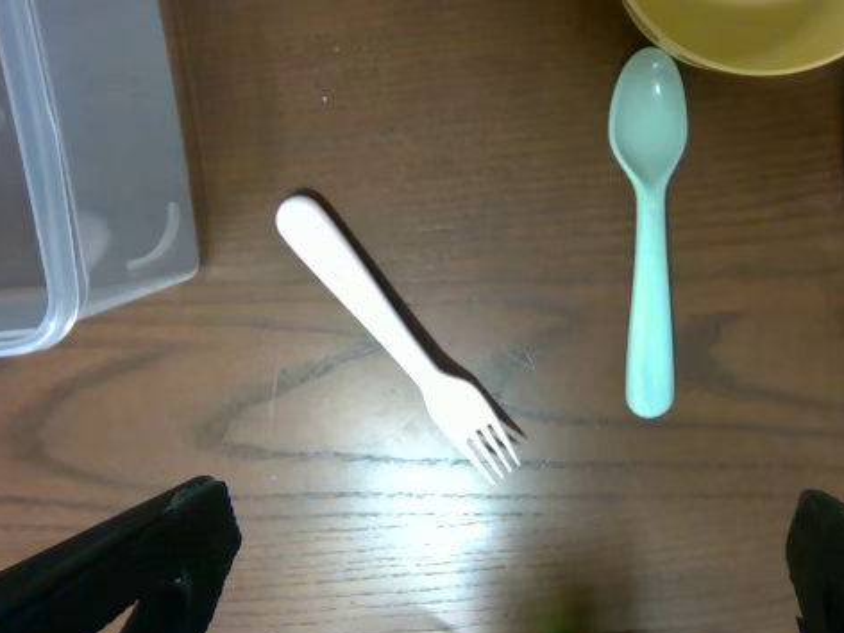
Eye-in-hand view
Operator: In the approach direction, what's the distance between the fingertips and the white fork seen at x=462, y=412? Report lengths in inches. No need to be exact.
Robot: 6 inches from the fingertips.
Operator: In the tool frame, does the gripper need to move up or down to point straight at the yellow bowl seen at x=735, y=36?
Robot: It's up in the gripper's frame.
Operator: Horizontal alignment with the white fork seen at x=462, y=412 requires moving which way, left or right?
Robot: The white fork seen at x=462, y=412? left.
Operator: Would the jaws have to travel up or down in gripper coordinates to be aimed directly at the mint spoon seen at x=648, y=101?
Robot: For pointing at the mint spoon seen at x=648, y=101, the required vertical shift in the gripper frame is up.
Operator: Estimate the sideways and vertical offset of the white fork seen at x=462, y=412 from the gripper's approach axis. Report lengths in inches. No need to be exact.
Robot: Move 1 inch to the left and 3 inches down.
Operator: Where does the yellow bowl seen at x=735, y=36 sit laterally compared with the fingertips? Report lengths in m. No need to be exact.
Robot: Just about 0.09 meters to the right.
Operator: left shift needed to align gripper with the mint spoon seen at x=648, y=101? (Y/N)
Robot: N
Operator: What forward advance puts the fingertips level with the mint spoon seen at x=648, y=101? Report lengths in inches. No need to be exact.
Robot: 7 inches from the fingertips.
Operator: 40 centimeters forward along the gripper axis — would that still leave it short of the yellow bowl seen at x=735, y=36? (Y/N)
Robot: N
